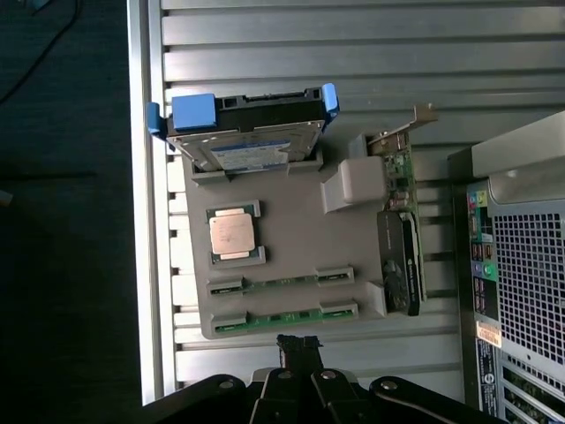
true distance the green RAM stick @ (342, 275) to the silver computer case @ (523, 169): 0.18 metres
